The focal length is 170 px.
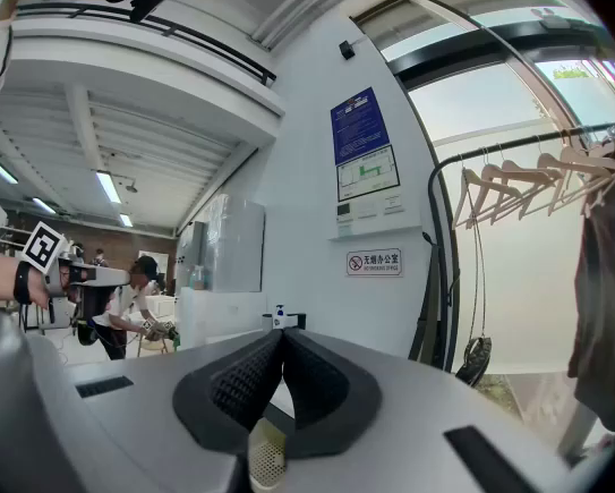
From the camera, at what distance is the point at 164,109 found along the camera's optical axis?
88.4cm

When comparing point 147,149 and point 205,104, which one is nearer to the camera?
point 205,104

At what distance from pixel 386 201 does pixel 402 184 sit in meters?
0.096

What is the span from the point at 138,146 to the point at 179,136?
0.685 m

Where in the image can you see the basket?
[262, 456]

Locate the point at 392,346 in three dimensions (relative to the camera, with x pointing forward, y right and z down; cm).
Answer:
(60.8, 34.8, 39.8)

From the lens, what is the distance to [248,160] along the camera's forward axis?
5.732 ft

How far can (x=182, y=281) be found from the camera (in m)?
1.322

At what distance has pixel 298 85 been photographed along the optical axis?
129.5 cm

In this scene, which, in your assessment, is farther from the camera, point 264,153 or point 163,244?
point 163,244

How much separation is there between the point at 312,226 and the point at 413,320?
68.3cm

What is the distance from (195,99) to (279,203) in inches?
42.81

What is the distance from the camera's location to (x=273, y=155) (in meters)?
1.387

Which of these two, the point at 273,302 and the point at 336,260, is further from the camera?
the point at 273,302

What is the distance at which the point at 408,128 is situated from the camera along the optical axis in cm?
62.8

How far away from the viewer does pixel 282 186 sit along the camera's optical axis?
4.019 ft

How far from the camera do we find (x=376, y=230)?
27.24 inches

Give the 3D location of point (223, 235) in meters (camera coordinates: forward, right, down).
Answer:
(1.058, -0.562, -0.075)
